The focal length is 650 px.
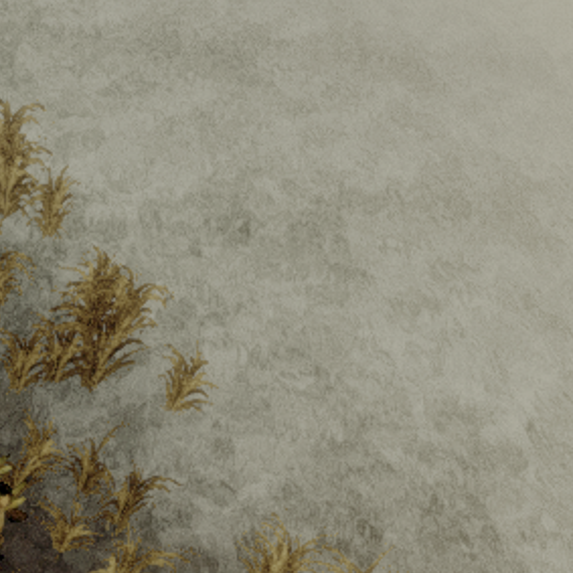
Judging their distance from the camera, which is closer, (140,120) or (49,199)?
(49,199)

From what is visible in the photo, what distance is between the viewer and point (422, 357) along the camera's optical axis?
11065 millimetres

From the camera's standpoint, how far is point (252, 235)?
11332mm

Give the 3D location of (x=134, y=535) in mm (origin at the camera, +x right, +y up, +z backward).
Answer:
(-1732, -2751, -8206)

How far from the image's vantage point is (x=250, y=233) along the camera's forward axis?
1134 centimetres

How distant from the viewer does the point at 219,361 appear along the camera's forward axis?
32.2 feet

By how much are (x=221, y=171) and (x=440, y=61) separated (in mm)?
8351

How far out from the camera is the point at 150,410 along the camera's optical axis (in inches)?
358

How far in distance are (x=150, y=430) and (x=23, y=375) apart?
1750 mm

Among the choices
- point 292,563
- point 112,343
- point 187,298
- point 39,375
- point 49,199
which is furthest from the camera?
point 187,298

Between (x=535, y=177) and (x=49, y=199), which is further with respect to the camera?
(x=535, y=177)

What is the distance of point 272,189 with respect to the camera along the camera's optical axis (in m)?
12.1

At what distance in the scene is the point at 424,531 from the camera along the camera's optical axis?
31.0ft

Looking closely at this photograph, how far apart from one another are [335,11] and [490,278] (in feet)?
28.7

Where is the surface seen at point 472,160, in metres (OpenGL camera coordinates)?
(4.36, 2.99, -14.70)

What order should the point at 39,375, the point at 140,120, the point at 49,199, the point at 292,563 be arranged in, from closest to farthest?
the point at 292,563 < the point at 39,375 < the point at 49,199 < the point at 140,120

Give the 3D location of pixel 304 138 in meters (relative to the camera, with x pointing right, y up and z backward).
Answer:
(0.39, 3.15, -13.23)

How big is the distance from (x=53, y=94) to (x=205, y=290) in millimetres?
4888

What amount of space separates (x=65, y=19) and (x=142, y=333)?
750 cm

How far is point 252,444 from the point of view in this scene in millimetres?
9310

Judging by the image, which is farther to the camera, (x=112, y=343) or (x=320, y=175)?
(x=320, y=175)

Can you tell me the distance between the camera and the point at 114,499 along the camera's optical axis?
834cm

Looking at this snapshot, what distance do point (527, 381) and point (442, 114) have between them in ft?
23.0
